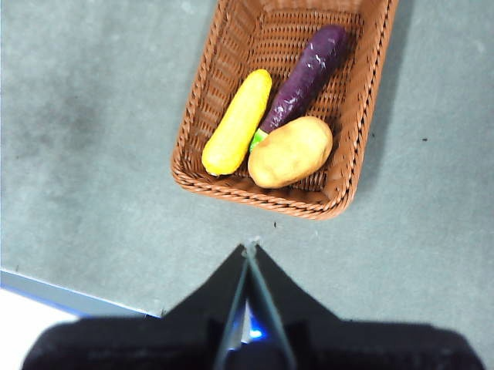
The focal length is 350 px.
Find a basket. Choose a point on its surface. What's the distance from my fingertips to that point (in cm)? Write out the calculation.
Where the fingertips would meet: pixel (252, 250), depth ≈ 13.4 cm
Basket: pixel (231, 185), depth ≈ 36.4 cm
Forward = object depth - fingertip depth = 36.4 - 13.4 = 23.0 cm
Right of the fingertips ≈ -2.2 cm
Down from the fingertips ≈ -2.4 cm
Total distance = sqrt(forward^2 + right^2 + down^2) = sqrt(23.0^2 + (-2.2)^2 + (-2.4)^2) = 23.2 cm
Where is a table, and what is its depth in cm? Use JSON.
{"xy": [93, 153], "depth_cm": 47.1}
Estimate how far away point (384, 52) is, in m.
0.348
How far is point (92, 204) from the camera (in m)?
0.453
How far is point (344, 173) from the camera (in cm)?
33.2
